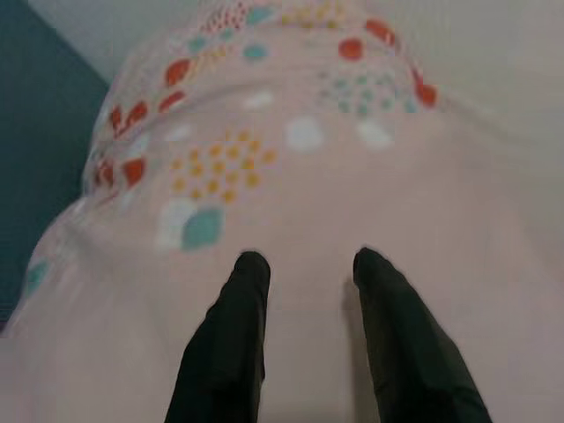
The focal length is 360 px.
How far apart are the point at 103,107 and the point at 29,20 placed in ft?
1.250

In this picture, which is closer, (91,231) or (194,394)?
(194,394)

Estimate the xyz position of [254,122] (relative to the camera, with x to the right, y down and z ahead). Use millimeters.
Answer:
(-18, -51, 210)

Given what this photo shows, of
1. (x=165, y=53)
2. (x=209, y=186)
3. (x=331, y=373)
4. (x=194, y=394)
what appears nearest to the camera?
(x=194, y=394)

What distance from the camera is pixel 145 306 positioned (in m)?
0.155

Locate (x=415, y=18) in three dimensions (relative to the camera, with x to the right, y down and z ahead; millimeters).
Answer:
(155, -228, 424)

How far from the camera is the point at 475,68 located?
0.346m

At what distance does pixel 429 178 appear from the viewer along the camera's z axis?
172mm

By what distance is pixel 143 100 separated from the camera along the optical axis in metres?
0.317

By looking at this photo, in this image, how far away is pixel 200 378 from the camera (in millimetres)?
64

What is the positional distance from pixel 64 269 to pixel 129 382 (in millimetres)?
94

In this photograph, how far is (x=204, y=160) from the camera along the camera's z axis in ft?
0.669

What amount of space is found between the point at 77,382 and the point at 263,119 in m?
0.156

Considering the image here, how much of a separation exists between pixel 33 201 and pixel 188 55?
0.216m

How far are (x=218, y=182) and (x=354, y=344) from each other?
0.348ft

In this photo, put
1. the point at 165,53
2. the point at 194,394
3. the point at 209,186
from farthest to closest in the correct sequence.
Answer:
the point at 165,53
the point at 209,186
the point at 194,394

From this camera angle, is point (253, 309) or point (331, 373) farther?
point (331, 373)

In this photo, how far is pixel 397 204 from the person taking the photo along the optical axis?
16.2 centimetres

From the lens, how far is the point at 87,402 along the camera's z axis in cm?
13.6

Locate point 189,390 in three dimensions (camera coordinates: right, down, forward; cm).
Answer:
(-1.6, 3.1, 6.2)

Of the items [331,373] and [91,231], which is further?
[91,231]

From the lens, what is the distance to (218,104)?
240 millimetres

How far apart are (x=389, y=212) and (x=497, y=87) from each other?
0.807 feet
